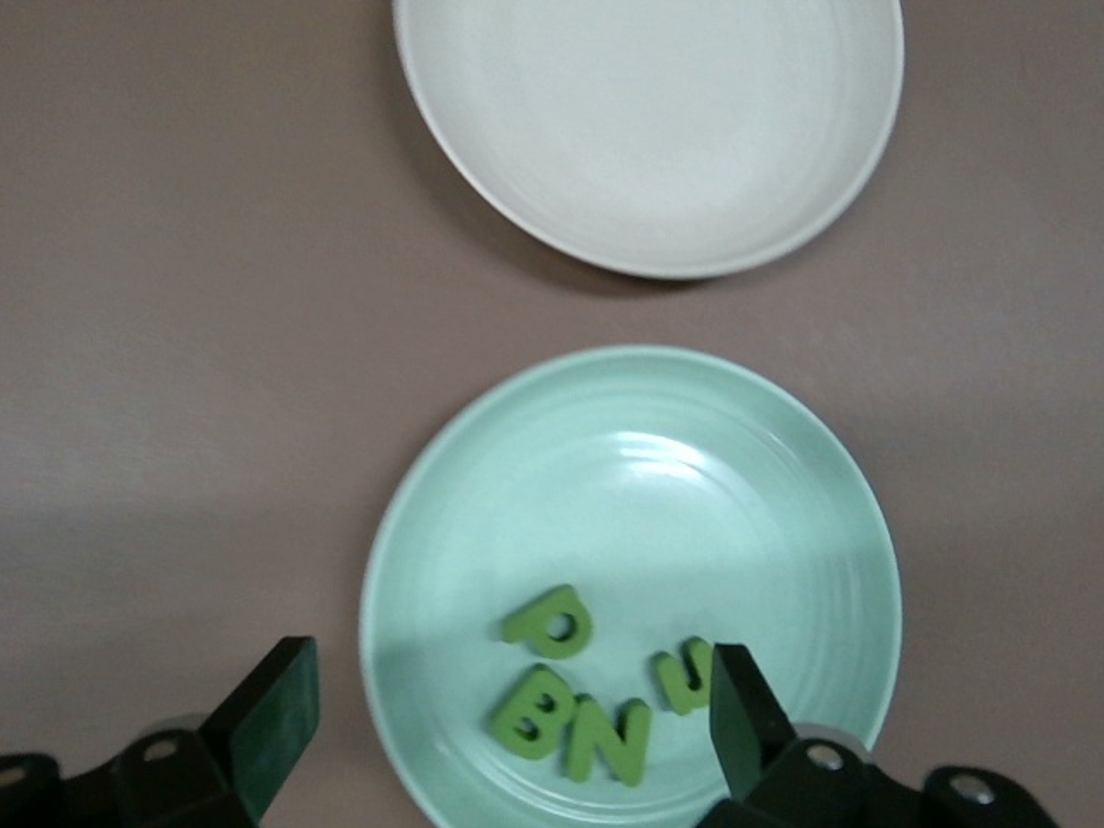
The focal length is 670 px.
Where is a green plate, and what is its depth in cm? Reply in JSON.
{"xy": [649, 478], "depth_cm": 26.0}
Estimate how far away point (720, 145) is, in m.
0.274
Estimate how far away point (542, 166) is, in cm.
26.0
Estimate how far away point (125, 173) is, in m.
0.245
